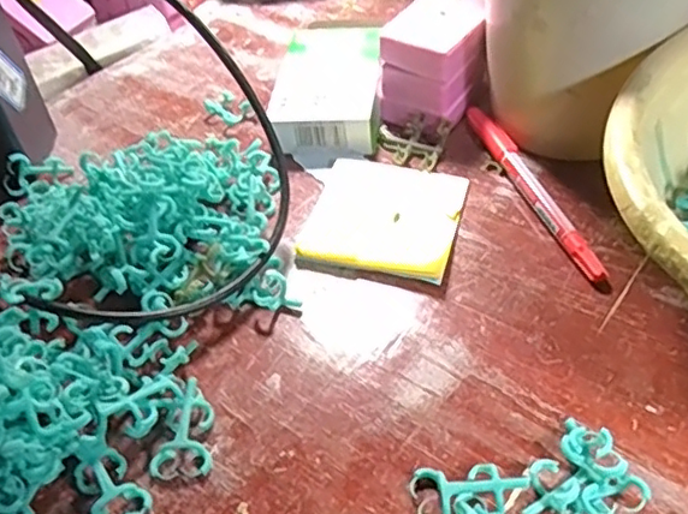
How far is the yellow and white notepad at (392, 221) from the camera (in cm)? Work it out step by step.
Edge pixels: (310, 212), (455, 239)
Real size parallel to the image plane ≈ 7.6 cm
Size in the image = √((455 - 310)² + (239 - 212)²) = 147 px
Focal length ≈ 690 px
Depth = focal length · real size / size in the image = 690 · 7.6 / 147 = 35.7 cm
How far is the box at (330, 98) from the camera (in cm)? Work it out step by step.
Edge pixels: (325, 27), (325, 152)
Real size parallel to the image plane ≈ 7.6 cm
Size in the image = 152 - 27 = 125 px
Depth = focal length · real size / size in the image = 690 · 7.6 / 125 = 42.0 cm
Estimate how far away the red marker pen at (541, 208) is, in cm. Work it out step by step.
Edge pixels: (470, 107), (609, 290)
Real size parallel to the image plane ≈ 12.1 cm
Size in the image = √((609 - 470)² + (290 - 107)²) = 230 px
Depth = focal length · real size / size in the image = 690 · 12.1 / 230 = 36.3 cm
